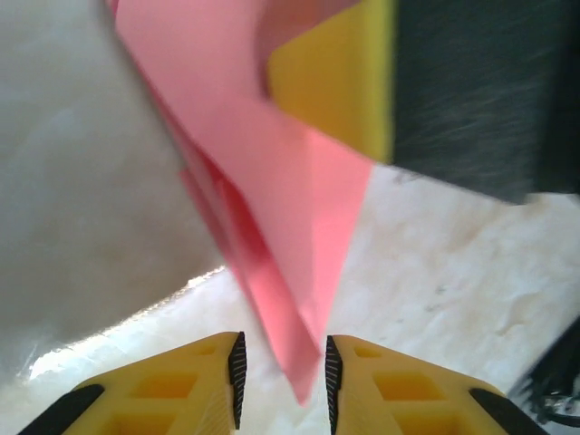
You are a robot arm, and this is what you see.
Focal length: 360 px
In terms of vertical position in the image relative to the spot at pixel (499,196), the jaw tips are further down.
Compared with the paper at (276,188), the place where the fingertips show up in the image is lower.
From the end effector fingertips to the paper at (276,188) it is 5cm.
